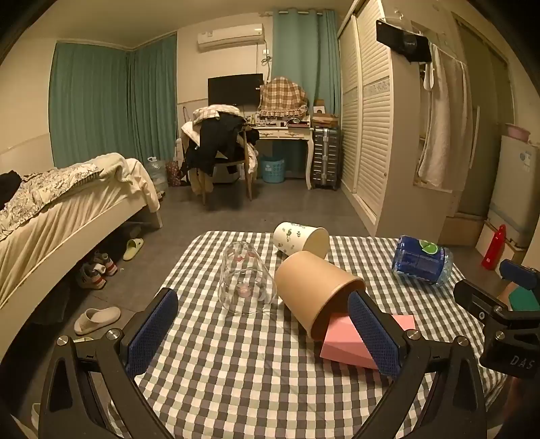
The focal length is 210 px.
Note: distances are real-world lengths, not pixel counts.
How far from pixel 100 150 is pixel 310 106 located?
296.6 centimetres

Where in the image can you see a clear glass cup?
(244, 279)

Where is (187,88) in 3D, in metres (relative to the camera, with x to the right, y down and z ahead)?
(-1.080, -2.050, 2.340)

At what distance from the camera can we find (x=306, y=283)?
217 millimetres

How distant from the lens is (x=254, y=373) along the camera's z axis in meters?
0.186

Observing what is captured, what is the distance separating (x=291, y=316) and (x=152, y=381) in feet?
0.644

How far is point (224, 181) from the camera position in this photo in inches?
96.26

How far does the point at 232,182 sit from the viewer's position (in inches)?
98.50

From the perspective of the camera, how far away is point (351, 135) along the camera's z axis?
1.885 meters

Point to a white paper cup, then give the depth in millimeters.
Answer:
[300, 238], 319 millimeters

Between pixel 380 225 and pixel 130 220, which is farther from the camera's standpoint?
pixel 130 220

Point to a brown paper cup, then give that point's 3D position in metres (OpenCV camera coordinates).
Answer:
(314, 287), at (0.054, 0.058, 0.206)

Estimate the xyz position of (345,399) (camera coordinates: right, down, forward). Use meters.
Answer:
(0.086, 0.173, 0.148)

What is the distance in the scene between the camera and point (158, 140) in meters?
2.808

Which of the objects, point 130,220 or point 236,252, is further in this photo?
point 130,220

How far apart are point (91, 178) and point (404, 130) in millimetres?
1799

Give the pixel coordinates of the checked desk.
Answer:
[236,371]

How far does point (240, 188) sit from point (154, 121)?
6.381ft

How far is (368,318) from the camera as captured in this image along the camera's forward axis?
83 millimetres

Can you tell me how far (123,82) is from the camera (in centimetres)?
214.0

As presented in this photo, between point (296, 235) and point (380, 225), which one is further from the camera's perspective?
point (380, 225)
